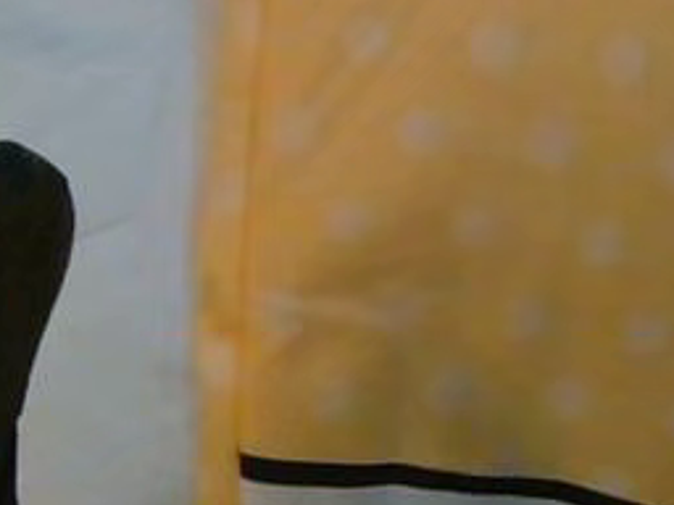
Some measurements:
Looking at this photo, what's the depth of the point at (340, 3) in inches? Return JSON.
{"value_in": 11.0}
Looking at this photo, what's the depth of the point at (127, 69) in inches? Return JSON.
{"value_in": 12.8}
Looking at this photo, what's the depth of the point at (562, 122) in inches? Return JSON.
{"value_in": 10.8}
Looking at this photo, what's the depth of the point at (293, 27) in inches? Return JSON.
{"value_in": 11.1}
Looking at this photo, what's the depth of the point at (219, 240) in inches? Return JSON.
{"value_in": 11.4}
